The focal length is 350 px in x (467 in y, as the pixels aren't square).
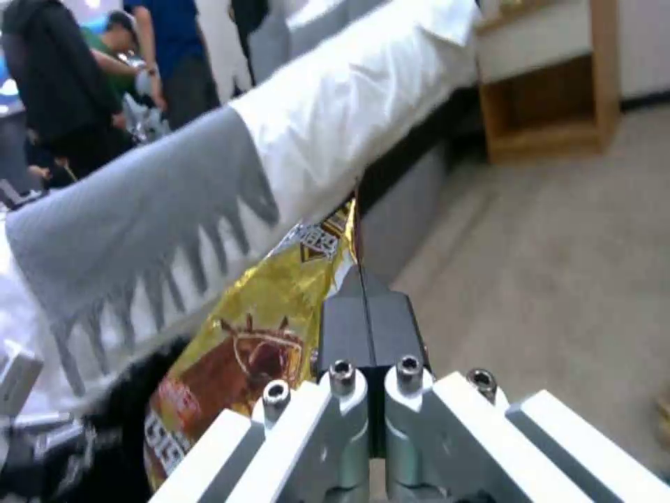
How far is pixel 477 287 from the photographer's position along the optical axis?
0.93m

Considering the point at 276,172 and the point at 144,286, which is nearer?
the point at 144,286

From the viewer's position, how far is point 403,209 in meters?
1.17

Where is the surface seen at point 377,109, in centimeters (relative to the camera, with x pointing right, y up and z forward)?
(12.1, 30.0, 99.1)

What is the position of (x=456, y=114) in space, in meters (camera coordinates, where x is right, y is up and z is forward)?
(0.503, 0.413, 1.420)

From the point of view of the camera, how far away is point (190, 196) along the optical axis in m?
0.66

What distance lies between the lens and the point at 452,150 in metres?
1.70

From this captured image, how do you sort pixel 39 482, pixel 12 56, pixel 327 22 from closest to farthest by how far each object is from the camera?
pixel 39 482 → pixel 327 22 → pixel 12 56

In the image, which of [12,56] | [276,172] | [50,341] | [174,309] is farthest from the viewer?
[12,56]

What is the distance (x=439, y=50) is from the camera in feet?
3.90

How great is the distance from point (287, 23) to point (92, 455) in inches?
78.69

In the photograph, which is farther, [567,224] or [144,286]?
[567,224]

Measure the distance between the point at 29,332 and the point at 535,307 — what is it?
980mm

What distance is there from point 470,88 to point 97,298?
1.40m

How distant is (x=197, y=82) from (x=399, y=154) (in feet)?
5.75

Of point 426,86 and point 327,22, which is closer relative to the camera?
point 426,86

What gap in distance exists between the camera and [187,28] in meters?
2.23

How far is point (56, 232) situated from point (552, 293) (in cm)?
100.9

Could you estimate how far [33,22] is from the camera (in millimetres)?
2033

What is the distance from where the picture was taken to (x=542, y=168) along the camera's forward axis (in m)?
1.30

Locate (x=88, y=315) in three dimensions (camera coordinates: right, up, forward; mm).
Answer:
(-409, -84, 565)

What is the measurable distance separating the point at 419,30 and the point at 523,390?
0.93 m

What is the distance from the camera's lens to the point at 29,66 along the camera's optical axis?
2072 millimetres
